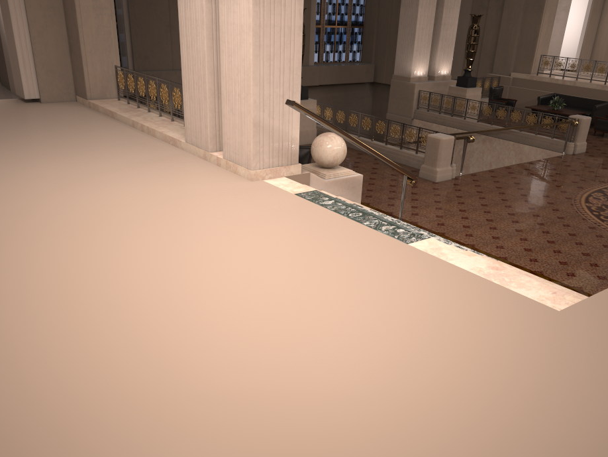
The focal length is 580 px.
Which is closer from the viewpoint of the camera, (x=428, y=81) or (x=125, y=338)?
(x=125, y=338)

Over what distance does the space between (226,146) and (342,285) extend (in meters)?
3.59

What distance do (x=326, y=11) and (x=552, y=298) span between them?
21419 mm

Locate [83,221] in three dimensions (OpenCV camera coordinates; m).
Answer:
(-2.11, -0.06, 5.69)

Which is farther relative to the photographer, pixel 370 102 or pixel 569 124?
pixel 370 102

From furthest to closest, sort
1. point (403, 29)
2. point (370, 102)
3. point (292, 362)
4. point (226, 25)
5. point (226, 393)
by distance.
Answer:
point (370, 102) > point (403, 29) > point (226, 25) > point (292, 362) > point (226, 393)

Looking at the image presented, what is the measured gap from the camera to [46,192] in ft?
21.4

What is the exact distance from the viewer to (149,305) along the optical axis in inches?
163

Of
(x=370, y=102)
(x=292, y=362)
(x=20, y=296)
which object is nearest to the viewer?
(x=292, y=362)

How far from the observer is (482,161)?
15.8 m

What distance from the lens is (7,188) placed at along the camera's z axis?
259 inches

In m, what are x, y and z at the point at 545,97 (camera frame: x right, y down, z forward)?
(7.36, -3.94, 18.34)

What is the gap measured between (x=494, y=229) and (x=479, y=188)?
224cm

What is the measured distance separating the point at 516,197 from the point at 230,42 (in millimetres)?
5963

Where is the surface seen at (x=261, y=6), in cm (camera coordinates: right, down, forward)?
(-46, -236, 665)

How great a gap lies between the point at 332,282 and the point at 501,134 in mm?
12025

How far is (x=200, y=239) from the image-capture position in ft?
17.7

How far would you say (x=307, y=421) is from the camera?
299 centimetres

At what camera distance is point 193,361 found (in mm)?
3490

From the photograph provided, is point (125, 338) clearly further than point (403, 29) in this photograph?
No

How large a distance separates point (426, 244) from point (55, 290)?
321 centimetres

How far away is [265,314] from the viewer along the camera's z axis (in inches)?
161

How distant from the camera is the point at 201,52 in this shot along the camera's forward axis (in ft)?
25.1
